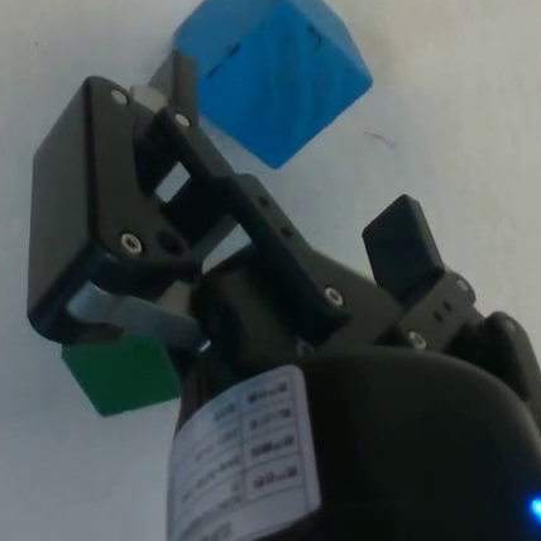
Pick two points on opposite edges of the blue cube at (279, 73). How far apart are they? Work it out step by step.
Real size ≈ 6.7 cm
Edges: (206, 0), (329, 123)
Size in pixels = √((329 − 206)² + (123 − 0)²) = 174 px
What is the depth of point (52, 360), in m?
0.423
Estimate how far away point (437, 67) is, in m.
0.322
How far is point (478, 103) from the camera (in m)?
0.334
